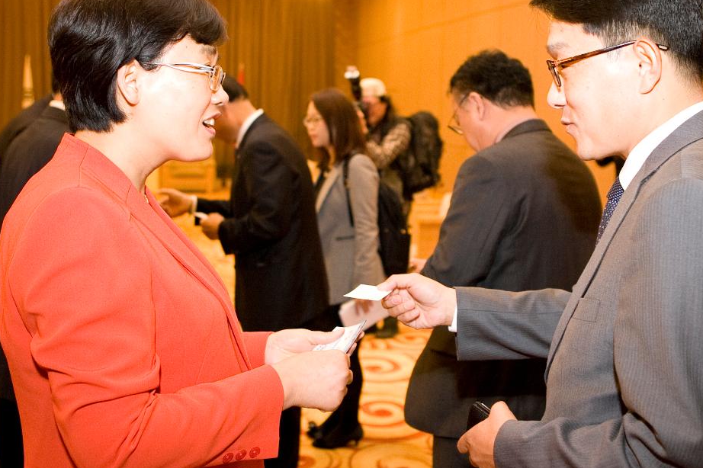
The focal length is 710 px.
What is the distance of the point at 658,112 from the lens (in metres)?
1.14

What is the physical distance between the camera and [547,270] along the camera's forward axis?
211 cm

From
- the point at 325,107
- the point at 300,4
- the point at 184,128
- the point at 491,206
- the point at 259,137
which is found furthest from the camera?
the point at 300,4

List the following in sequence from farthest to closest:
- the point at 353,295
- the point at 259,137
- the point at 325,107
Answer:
the point at 325,107 > the point at 259,137 > the point at 353,295

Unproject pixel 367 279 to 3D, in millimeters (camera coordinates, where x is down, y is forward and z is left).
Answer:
(220, 3464, -81)

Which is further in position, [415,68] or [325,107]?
[415,68]

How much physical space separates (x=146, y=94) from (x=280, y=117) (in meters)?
12.8

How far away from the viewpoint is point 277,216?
9.51 ft

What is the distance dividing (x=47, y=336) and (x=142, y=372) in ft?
0.46

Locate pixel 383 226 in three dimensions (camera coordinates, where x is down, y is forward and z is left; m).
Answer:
(-0.04, 3.77, -0.17)

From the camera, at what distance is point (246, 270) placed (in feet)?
10.00

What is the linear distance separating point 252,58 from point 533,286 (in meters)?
12.3

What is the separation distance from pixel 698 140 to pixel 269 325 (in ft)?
7.11

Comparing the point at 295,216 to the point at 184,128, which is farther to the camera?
the point at 295,216

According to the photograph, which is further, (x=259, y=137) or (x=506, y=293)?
(x=259, y=137)

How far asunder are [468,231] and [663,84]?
987 millimetres

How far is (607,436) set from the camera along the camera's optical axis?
1.04 m

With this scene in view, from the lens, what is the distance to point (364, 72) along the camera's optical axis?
13.9 metres

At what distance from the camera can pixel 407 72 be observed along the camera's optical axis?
11.8 meters

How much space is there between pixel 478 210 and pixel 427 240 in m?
4.46

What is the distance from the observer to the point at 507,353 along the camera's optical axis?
1.65 meters

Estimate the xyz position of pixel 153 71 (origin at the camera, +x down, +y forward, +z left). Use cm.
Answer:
(-28, 124, 34)

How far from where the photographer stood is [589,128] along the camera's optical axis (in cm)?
122
